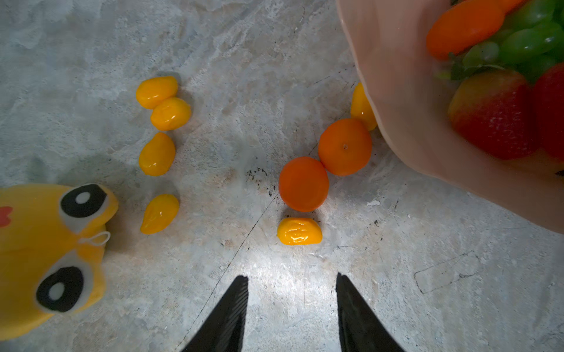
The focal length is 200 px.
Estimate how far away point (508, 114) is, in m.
0.12
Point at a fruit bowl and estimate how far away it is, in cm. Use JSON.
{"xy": [397, 76], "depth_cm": 15.6}
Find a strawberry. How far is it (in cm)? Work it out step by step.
Position in the image: (491, 116)
Opposite edges: (483, 73), (499, 158)
Size in the image = √((499 − 483)² + (158 − 73)²) = 86 px
True size ≈ 5.6 cm
Depth = focal length × true size / size in the image = 200 × 5.6 / 86 = 13.0 cm
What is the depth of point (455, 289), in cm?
17.1
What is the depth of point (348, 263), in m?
0.18
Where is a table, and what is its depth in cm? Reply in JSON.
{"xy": [442, 274], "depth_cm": 17.3}
